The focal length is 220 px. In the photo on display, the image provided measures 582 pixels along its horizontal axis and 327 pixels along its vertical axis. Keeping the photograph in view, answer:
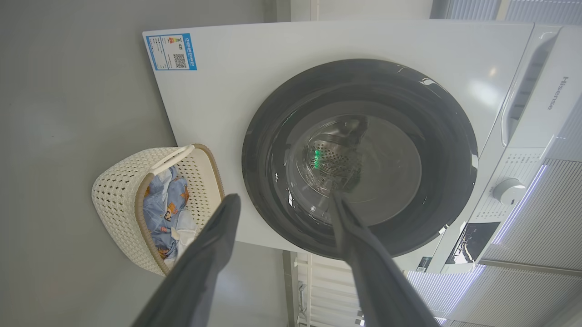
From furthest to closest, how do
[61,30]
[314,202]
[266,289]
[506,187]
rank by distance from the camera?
[266,289], [314,202], [506,187], [61,30]

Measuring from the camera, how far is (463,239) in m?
0.504

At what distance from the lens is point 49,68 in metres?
0.318

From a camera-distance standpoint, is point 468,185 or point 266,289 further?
point 266,289

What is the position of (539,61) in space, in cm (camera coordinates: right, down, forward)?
(36.6, -14.0, 31.0)

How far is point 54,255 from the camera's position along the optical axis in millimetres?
338

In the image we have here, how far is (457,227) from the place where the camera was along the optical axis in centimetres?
48.9

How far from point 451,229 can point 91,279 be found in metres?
0.742

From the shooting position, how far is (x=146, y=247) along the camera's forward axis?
393mm

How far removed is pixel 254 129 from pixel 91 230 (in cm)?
35.5

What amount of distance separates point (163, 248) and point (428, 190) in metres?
0.582

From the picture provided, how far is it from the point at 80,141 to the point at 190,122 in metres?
0.203

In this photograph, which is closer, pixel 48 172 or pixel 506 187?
pixel 48 172

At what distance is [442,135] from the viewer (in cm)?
37.4

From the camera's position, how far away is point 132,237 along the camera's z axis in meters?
0.399

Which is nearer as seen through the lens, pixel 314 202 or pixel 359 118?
pixel 359 118

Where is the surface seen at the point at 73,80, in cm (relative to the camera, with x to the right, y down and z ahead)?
(-35.8, -12.5, 35.2)

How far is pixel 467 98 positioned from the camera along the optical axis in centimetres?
35.9

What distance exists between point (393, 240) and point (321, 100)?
14.29 inches

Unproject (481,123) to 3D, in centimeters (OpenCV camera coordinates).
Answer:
(32.2, -5.6, 37.2)

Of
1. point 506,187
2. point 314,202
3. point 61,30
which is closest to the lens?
point 61,30

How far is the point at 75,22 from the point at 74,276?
433mm

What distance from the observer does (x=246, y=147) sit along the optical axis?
47.9 centimetres
